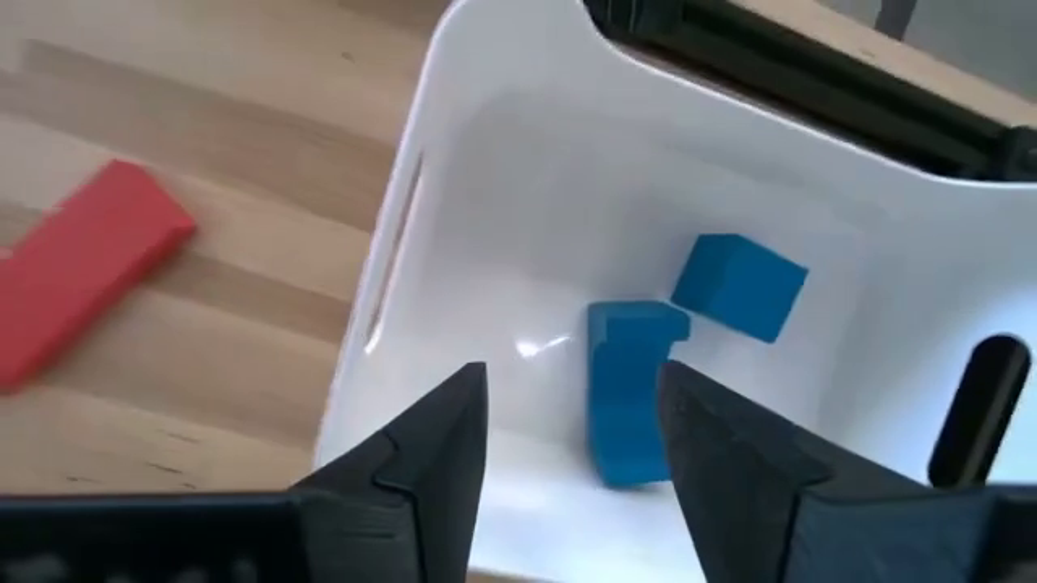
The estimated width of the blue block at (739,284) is 1.6 inches.
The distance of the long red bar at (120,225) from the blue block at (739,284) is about 8.2 inches.
